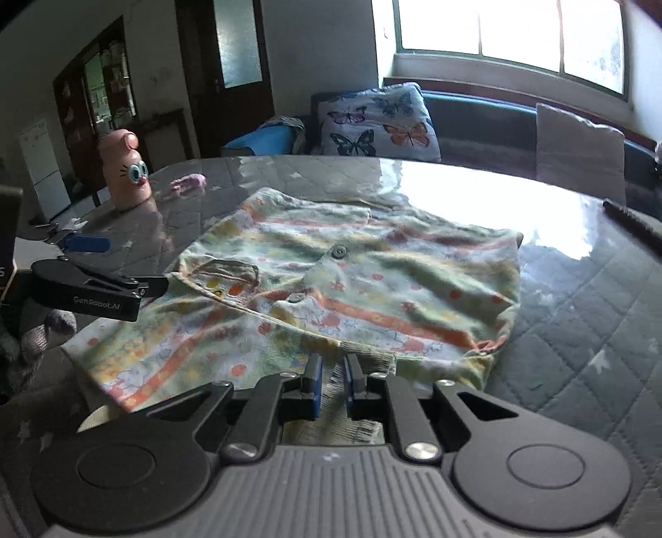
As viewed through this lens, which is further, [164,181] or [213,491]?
[164,181]

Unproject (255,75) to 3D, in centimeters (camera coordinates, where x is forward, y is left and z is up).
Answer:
(208.4, 64.9, 178.6)

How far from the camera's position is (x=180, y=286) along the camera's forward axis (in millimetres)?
242

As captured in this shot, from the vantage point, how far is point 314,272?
0.26m

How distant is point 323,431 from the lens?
139mm

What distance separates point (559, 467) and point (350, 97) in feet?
5.93

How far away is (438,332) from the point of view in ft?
0.66

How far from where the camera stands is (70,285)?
0.14m

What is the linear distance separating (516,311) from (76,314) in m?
0.42

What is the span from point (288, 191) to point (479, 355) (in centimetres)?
34.9

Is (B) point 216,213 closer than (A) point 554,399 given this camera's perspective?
No

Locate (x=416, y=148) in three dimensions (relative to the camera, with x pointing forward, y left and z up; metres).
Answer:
(1.387, -0.420, 0.695)

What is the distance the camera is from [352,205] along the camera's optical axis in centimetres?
37.4

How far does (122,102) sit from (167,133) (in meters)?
1.03

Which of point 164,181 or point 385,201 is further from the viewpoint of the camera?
point 164,181

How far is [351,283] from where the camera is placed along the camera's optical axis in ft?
0.83

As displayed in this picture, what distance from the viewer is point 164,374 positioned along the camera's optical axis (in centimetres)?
17.0

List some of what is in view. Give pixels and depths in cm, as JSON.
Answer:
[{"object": "blue tag", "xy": [87, 243], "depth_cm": 21.7}]
